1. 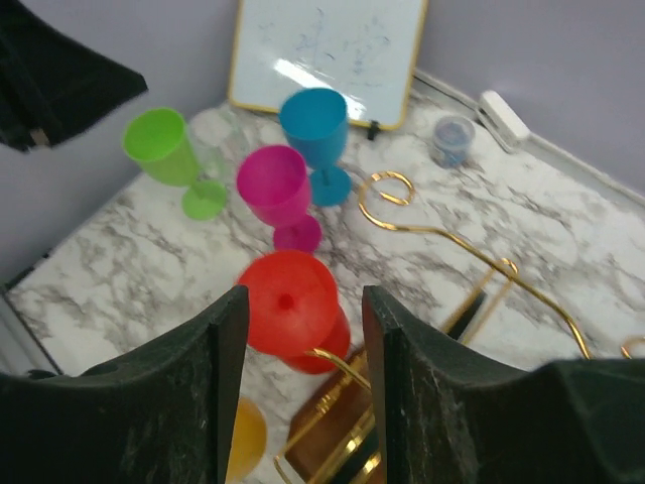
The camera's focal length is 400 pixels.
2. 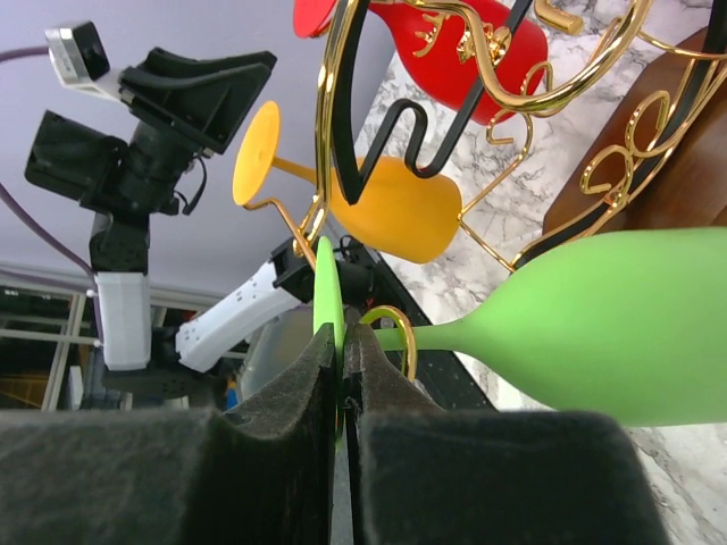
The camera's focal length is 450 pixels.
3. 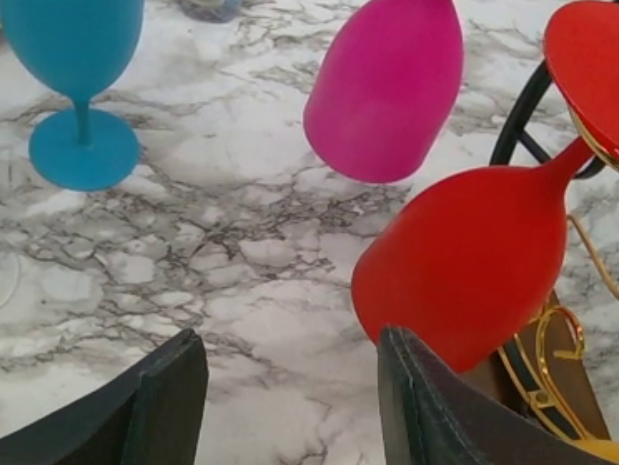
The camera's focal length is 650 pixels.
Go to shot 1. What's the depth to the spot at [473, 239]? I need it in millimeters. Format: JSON {"value_mm": 567}
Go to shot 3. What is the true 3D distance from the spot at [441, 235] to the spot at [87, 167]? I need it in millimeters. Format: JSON {"value_mm": 286}
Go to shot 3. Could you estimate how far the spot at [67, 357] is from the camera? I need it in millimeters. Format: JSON {"value_mm": 390}
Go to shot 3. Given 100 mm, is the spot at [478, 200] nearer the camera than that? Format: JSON {"value": false}
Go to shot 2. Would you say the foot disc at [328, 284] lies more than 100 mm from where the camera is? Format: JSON {"value": true}
